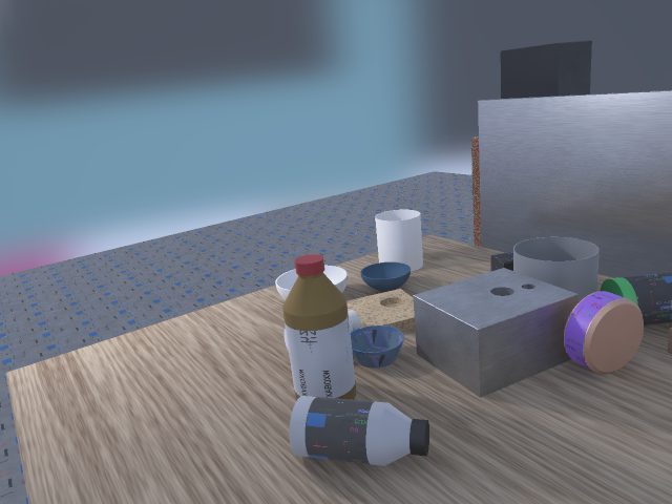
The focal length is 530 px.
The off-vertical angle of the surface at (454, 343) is 0 degrees.
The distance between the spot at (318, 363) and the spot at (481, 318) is 6.9 inches.
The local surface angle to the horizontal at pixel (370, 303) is 0 degrees.
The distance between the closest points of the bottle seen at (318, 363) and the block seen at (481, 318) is 3.9 inches.
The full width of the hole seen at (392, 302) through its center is 1.4 inches.
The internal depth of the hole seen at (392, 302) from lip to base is 0.4 inches.
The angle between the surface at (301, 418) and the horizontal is 39 degrees.
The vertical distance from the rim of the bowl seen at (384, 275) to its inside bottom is 0.9 inches.
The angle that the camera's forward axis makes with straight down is 73 degrees.
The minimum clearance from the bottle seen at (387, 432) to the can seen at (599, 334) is 7.7 inches.
